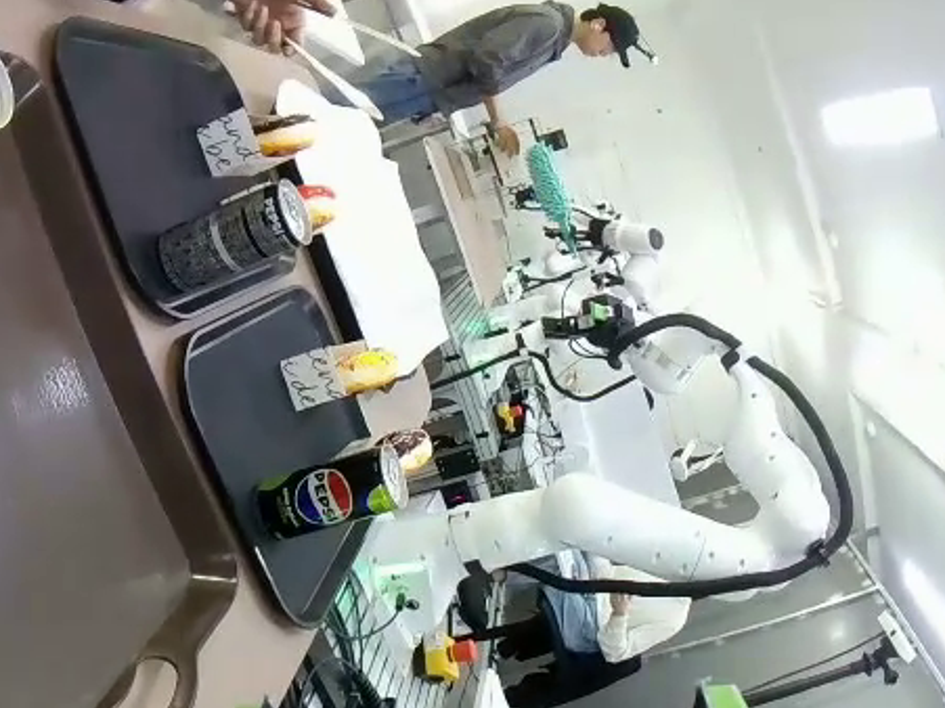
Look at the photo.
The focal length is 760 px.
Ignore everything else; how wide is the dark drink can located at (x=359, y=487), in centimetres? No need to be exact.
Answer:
5
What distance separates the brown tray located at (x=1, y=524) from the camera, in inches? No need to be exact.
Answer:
13
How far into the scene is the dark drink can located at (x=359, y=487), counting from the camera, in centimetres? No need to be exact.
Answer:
59
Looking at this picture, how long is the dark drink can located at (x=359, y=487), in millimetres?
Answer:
118
